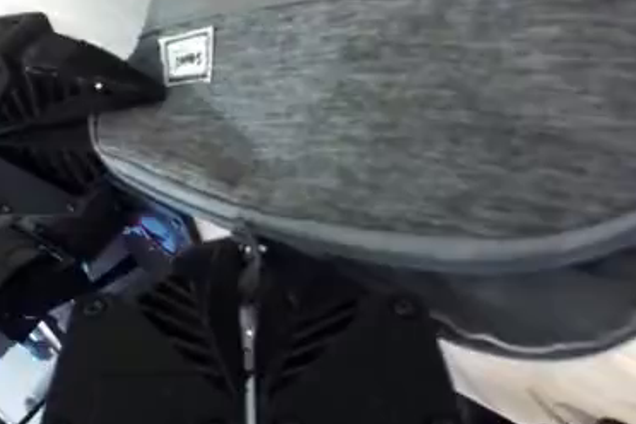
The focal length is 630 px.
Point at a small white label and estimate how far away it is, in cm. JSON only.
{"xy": [187, 47], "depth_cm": 25.1}
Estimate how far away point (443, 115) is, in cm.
16.8
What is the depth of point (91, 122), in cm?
27.1
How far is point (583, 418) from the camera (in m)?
0.352
